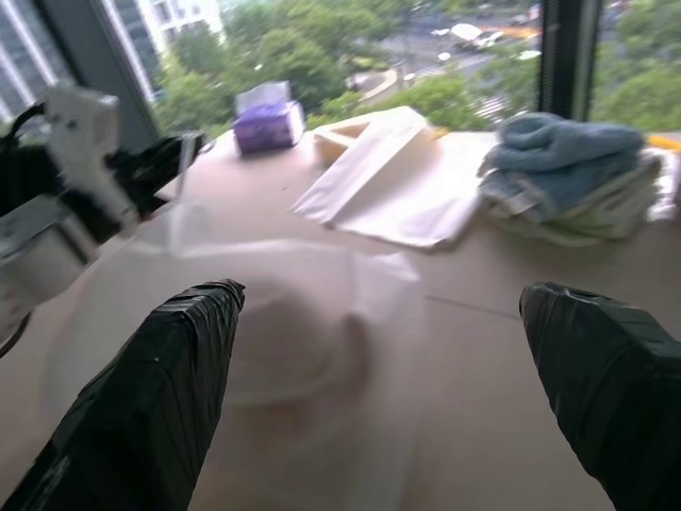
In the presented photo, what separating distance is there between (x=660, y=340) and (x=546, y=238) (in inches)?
12.95

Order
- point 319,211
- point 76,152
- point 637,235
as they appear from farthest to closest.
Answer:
point 319,211 → point 637,235 → point 76,152

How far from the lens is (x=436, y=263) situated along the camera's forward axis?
374mm

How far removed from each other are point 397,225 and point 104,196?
0.285 m

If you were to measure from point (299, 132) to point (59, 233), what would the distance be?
57.1 centimetres

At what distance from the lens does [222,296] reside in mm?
93

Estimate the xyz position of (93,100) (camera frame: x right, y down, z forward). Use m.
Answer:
(-0.136, -0.087, 0.233)

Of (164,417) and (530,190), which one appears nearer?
(164,417)

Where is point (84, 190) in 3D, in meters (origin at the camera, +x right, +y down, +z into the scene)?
(-0.152, -0.040, 0.252)

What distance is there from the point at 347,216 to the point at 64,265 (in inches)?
12.02

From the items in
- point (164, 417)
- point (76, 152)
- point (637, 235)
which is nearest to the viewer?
point (164, 417)

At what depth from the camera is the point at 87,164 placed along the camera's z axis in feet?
0.801

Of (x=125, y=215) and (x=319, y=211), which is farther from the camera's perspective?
(x=319, y=211)

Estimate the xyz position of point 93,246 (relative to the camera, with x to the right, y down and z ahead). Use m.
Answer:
(-0.148, -0.006, 0.255)

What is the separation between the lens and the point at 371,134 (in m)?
0.558

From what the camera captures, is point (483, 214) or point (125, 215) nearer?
point (125, 215)

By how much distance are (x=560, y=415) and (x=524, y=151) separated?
361 mm

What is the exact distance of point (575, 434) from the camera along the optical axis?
0.077 metres

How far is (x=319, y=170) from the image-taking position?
0.630m

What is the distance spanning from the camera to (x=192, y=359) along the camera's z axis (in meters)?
0.070

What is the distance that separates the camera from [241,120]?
75.5cm

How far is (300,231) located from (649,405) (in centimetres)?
43.2

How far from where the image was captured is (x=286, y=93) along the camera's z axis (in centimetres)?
81.1
